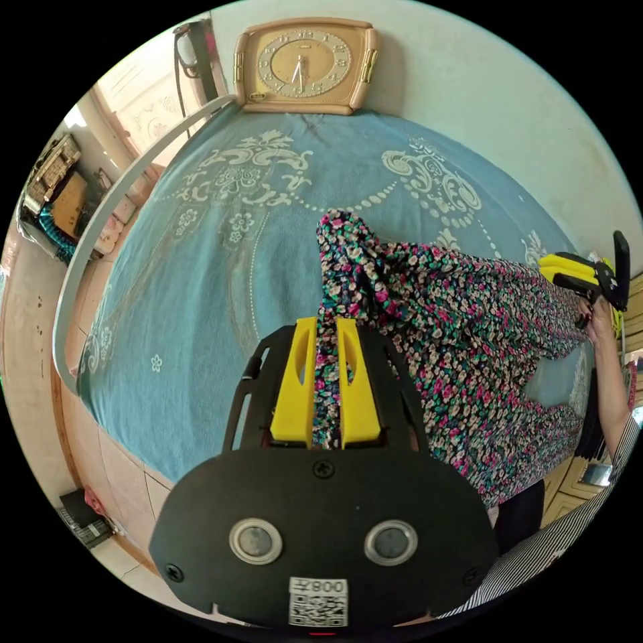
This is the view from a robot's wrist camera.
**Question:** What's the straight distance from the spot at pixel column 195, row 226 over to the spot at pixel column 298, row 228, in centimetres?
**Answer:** 24 centimetres.

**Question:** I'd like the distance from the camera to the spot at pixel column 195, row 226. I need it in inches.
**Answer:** 13 inches.

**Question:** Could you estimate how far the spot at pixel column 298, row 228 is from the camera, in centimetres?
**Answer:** 33 centimetres.

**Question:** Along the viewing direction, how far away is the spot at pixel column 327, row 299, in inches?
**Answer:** 11 inches.

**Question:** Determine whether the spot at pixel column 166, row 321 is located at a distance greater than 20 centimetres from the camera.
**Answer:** Yes.

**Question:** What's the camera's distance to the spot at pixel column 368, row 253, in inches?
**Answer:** 11 inches.

